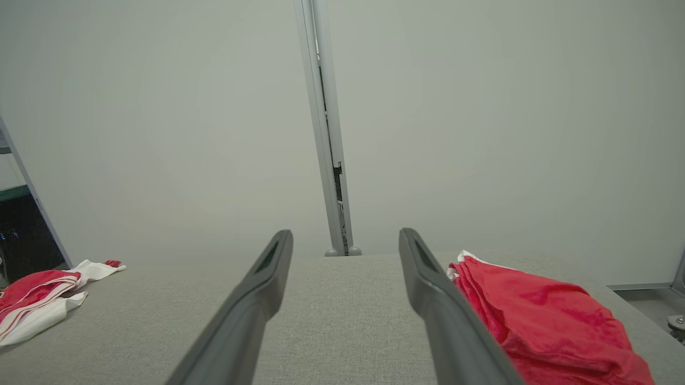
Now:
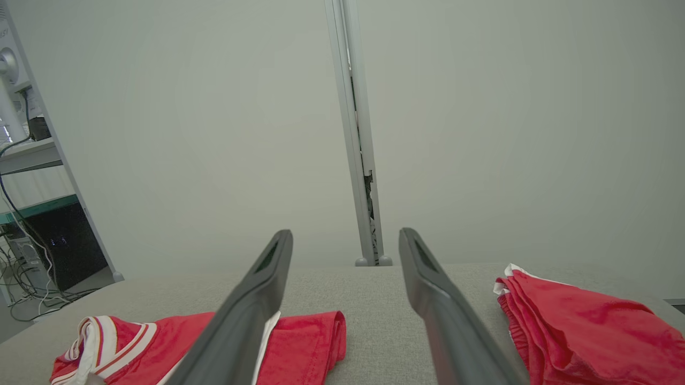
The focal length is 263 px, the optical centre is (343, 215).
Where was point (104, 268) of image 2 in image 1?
[60, 264]
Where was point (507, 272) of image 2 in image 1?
[459, 258]
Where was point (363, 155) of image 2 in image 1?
[332, 147]
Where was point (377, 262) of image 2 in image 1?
[346, 253]
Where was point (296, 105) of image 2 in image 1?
[264, 93]
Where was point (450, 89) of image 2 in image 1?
[416, 83]
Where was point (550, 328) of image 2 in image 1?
[492, 308]
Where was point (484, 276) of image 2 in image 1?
[442, 264]
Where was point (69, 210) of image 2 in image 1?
[19, 203]
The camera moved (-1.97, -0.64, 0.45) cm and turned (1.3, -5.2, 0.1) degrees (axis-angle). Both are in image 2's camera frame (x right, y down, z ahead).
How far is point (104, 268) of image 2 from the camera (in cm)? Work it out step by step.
Match in image 1: (60, 264)
Lens distortion: too large to triangulate
Estimated depth: about 169.7 cm
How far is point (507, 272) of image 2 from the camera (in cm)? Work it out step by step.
Match in image 1: (459, 258)
Lens distortion: small
Corrected for the turn = (459, 258) rotated by (-1.3, 5.2, -0.1) degrees = (489, 266)
Shift in x = 489 - 507 = -18 px
Pixels from centre = 489 - 343 = 146 px
Depth = (focal length * move right - pixels from centre * move ahead) / shift = (263 * (-1.97) - 146 * 0.45) / (-18) = (-518.11 - 65.7) / (-18) = -583.81 / (-18) = 32.4 cm
